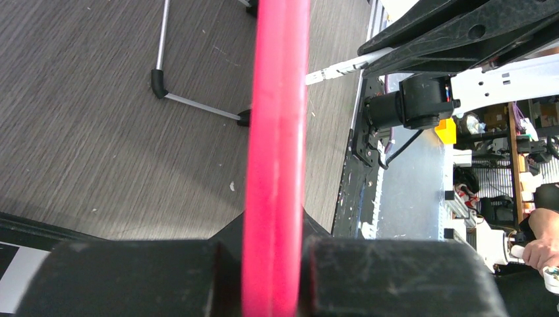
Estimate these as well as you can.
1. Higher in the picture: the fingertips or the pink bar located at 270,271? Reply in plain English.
In the picture, the fingertips appear higher than the pink bar located at 270,271.
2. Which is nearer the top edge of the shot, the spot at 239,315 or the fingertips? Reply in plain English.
The fingertips are closer to the top edge than the spot at 239,315.
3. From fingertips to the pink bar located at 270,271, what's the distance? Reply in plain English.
Distance from the fingertips to the pink bar located at 270,271: 4.3 inches.
